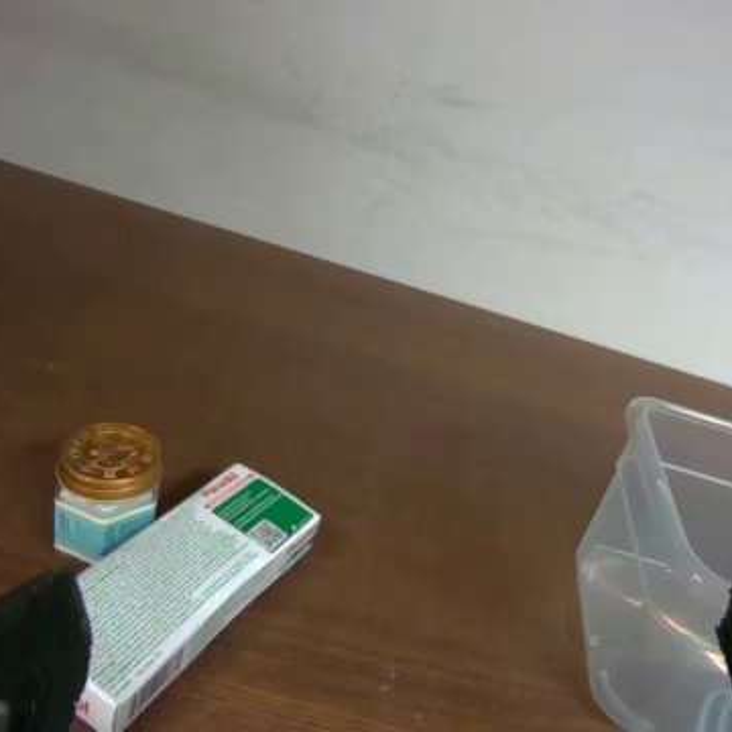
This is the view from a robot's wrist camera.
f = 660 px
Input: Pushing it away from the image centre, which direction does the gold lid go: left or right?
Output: left
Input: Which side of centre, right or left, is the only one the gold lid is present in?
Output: left
